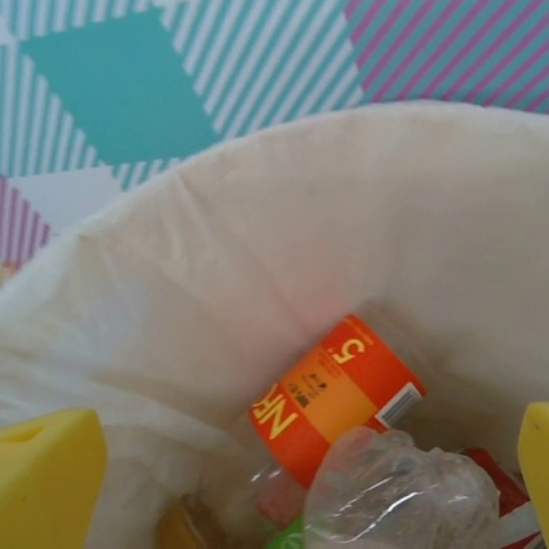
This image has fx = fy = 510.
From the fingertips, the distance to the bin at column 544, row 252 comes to 141mm.
